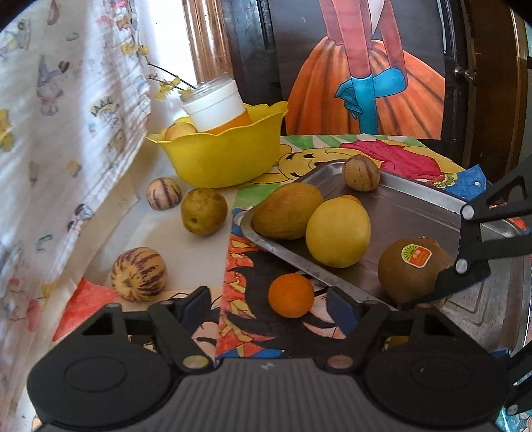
1. In pixel coordinates where y counts downward from the top row, which of the white-lidded jar or the small orange at pixel (291, 294) has the larger y value?
The small orange.
2. With one ping from a sonar on the camera, would it pick up the echo off the small orange at pixel (291, 294) after the one off the white-lidded jar?
No.
3. Would it be accurate to say the small orange at pixel (291, 294) is farther from the camera than the white-lidded jar?
No.
